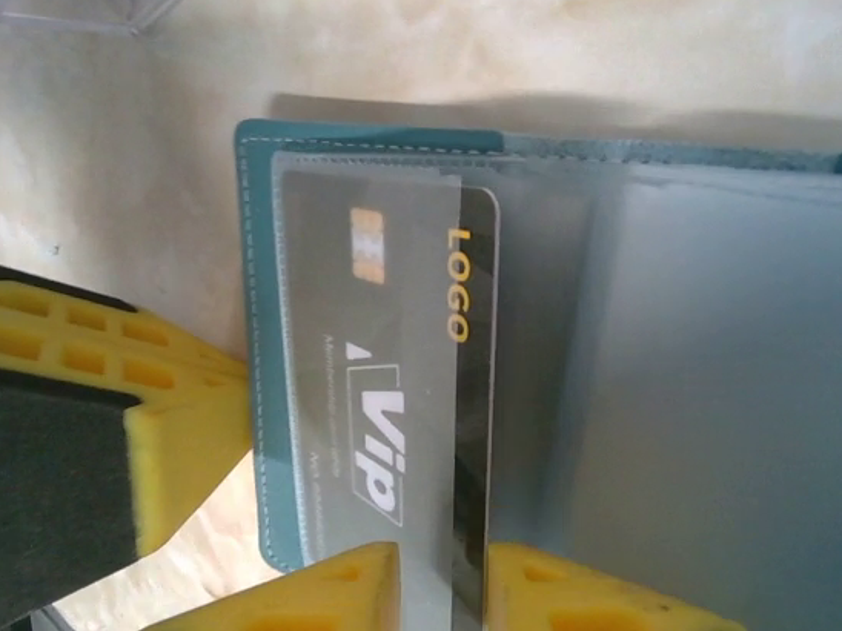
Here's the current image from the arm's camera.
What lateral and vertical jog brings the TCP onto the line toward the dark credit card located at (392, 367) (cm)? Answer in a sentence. The planar move that aligns the end effector with the dark credit card located at (392, 367) is 0.8 cm to the left and 2.5 cm up.
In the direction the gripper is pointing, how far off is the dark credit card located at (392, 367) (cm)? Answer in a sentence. Projected onto the approach axis, the distance from the fingertips to the dark credit card located at (392, 367) comes to 2.0 cm.
